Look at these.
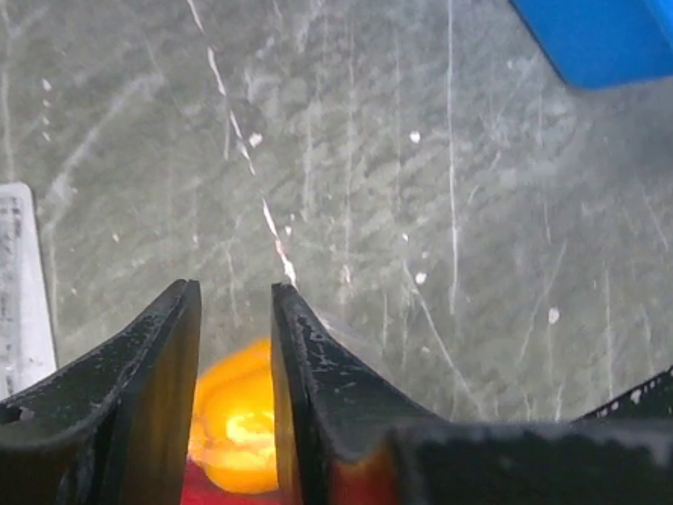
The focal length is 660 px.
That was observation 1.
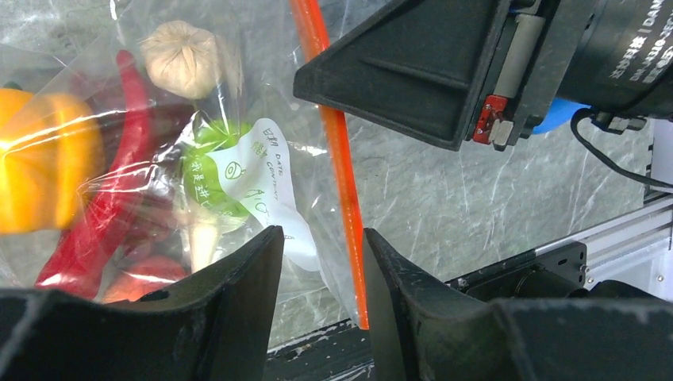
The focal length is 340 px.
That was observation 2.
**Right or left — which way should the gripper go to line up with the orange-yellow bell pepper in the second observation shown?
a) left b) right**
a

